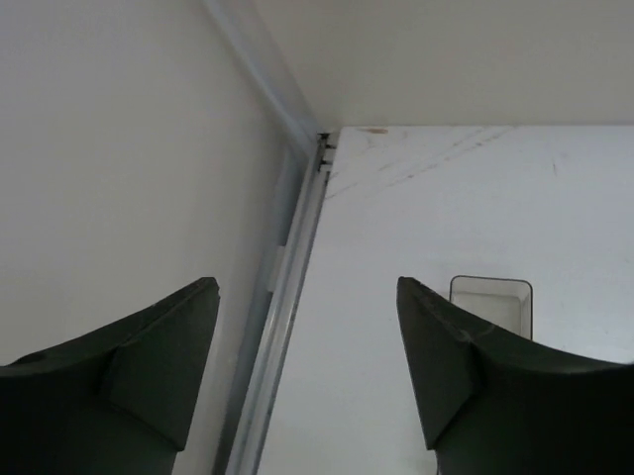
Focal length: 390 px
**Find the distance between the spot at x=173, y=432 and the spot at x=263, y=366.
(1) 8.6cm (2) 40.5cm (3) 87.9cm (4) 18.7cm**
(2)

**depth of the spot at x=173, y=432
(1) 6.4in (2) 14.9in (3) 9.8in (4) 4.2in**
(4)

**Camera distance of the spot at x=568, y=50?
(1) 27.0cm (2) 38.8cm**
(2)

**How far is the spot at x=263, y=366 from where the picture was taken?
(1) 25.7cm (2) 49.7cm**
(2)

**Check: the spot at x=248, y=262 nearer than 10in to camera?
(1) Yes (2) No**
(2)

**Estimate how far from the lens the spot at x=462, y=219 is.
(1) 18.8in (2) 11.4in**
(1)

